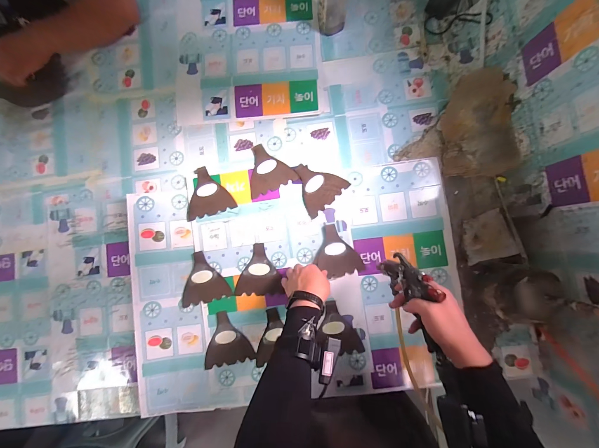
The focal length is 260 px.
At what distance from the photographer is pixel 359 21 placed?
649mm

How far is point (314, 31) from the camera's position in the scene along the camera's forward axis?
2.148ft

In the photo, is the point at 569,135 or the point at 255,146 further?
the point at 255,146

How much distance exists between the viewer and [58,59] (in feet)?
2.138

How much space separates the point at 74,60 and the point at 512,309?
45.29 inches

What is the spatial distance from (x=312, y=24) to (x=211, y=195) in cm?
50.4

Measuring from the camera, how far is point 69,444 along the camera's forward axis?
37.46 inches

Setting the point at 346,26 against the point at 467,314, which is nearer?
the point at 467,314

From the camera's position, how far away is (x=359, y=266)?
0.606 metres

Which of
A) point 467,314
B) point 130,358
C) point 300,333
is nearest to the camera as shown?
point 300,333

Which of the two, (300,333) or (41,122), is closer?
(300,333)

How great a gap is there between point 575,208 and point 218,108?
775 millimetres

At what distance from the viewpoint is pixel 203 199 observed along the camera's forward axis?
0.636 m

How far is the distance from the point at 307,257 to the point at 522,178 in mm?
496

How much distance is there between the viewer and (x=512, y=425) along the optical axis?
315 mm

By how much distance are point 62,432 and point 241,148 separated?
1.763m

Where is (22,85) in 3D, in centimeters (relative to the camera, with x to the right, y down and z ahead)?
(-69.3, -34.7, 64.5)

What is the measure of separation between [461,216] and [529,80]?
294 mm

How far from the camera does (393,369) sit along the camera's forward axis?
58.2 centimetres

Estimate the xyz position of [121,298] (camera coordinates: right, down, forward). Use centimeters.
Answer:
(-44.6, 18.8, 64.9)

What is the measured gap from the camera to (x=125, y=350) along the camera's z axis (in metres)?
0.640

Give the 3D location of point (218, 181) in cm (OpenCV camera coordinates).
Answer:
(-20.0, -10.5, 63.8)

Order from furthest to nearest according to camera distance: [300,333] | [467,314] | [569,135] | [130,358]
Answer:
[130,358] > [467,314] > [569,135] > [300,333]
